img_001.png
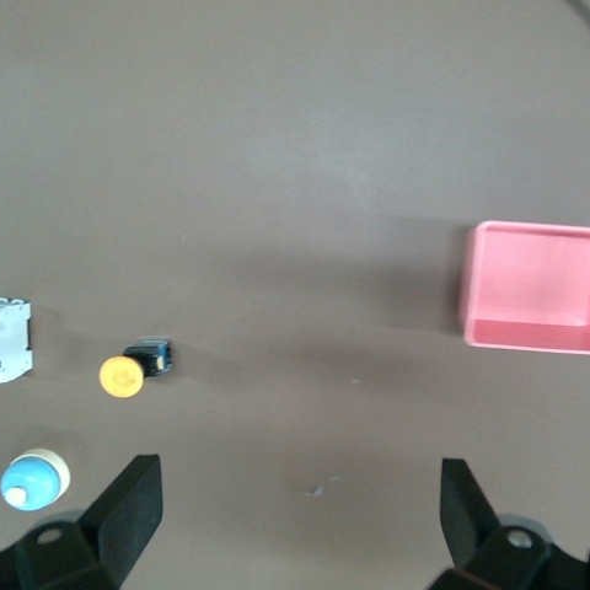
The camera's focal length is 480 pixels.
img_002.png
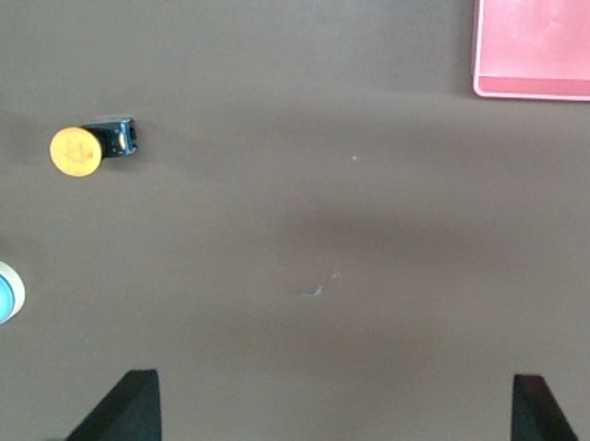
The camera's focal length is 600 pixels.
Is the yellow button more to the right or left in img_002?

left

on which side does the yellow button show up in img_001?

left

